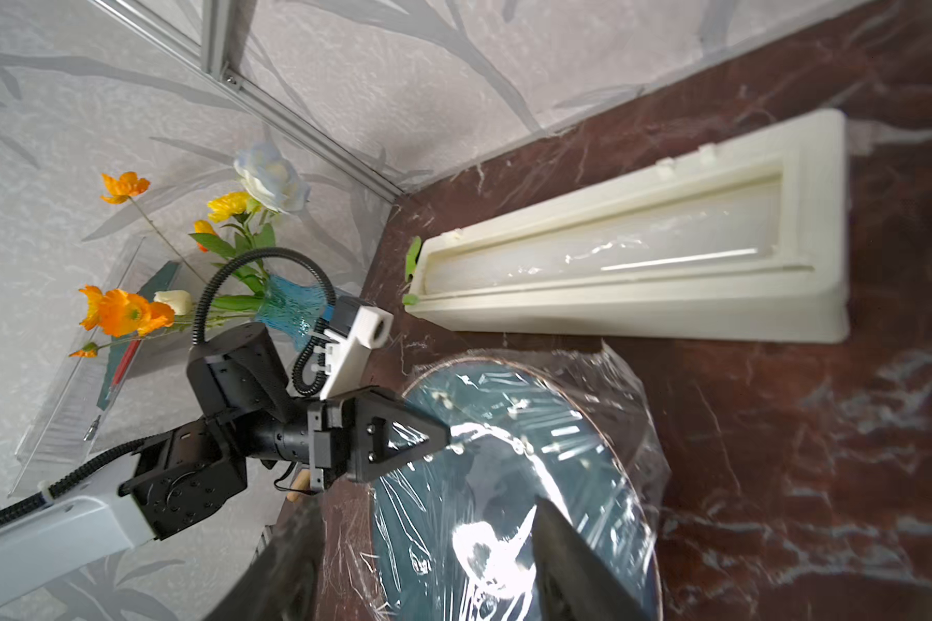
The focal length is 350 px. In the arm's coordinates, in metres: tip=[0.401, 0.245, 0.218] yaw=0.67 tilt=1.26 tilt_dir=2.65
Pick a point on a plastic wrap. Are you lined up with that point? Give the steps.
Plastic wrap: at (547, 417)
Spot straight below the gripper: (646, 538)
Offset right in the image ≈ -0.036 m
Offset up in the image ≈ 0.062 m
Image right, in the arm's axes = (cos(yaw), sin(yaw)) = (cos(0.67), sin(0.67)) = (0.784, 0.621)
Image up, in the arm's axes = (-sin(yaw), cos(yaw)) = (-0.621, 0.784)
Move = offset right × image right + offset up × image up = -0.036 × (0.784, 0.621) + 0.062 × (-0.621, 0.784) = (-0.067, 0.026) m
New position = tip + move = (0.401, 0.245) + (-0.067, 0.026) = (0.334, 0.271) m
Distance to move = √((-0.067)² + 0.026²) = 0.072 m
Lined up (within 0.02 m)? 0.072 ≥ 0.02, so no
